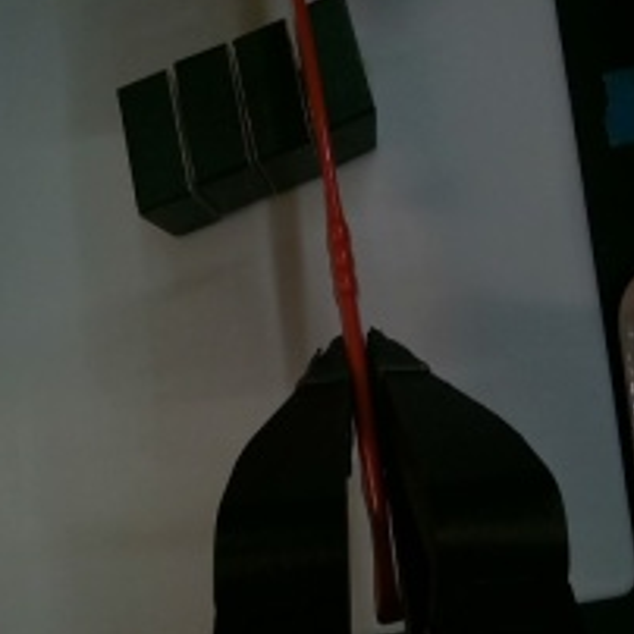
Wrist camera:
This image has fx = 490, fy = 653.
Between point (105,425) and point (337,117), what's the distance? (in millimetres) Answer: around 138 mm
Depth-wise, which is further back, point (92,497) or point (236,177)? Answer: point (92,497)
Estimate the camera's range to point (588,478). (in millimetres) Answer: around 191 mm
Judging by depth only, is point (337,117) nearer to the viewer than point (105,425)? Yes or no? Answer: yes
